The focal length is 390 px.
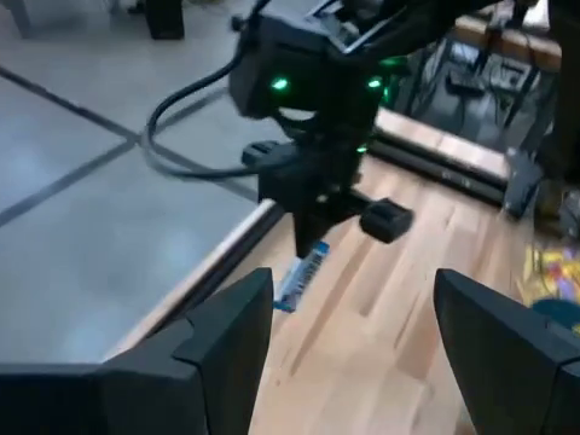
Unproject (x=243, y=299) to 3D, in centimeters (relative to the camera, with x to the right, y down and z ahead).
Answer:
(-1.0, 1.7, 8.4)

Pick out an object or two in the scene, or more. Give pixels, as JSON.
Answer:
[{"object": "blue-and-white candy packet", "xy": [301, 272]}]

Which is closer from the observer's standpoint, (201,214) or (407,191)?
(407,191)

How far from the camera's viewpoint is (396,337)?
47.7cm

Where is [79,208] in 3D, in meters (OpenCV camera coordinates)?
(-0.921, -0.040, 1.793)

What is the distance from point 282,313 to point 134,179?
1.68 metres

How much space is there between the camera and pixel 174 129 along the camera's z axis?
7.624 feet

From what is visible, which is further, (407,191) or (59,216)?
(59,216)

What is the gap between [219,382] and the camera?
67 millimetres

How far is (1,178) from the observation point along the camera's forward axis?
6.213ft

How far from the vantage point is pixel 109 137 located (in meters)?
2.21

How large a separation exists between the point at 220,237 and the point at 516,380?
169.9 cm

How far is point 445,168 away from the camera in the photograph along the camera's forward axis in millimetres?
723

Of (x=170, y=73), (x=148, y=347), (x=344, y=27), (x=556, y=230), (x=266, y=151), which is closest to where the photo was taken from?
(x=148, y=347)

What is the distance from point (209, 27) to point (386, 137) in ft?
10.45

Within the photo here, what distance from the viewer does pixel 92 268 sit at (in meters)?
1.57

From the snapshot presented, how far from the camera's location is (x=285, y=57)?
27.7 cm

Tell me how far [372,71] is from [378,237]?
13.6 centimetres
